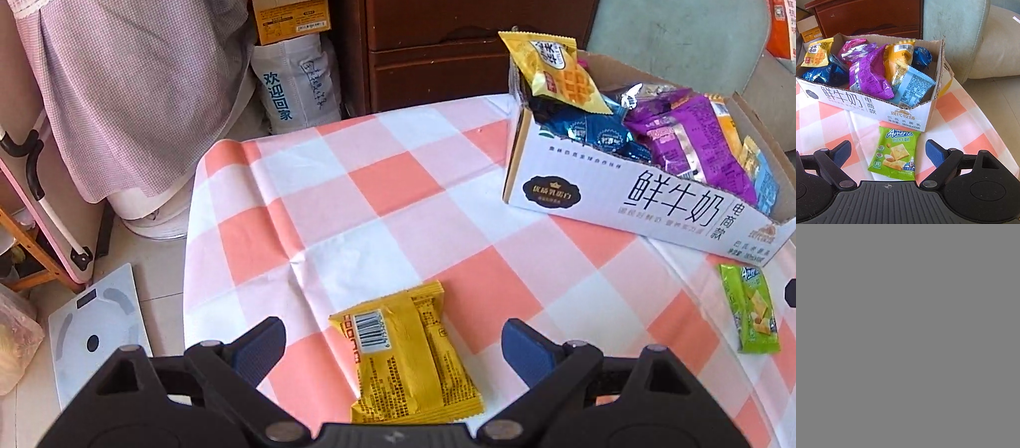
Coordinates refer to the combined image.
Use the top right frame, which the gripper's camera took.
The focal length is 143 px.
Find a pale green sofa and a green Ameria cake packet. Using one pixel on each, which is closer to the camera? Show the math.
Pale green sofa: at (964, 23), depth ≈ 30.5 cm
Green Ameria cake packet: at (896, 154), depth ≈ 20.8 cm
Compare the depths: 20.8 < 30.5
Answer: green Ameria cake packet
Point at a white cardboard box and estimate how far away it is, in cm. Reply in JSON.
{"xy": [854, 100], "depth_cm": 22.5}
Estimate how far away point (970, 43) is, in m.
0.332
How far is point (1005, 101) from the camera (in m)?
0.602
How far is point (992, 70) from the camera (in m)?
0.450
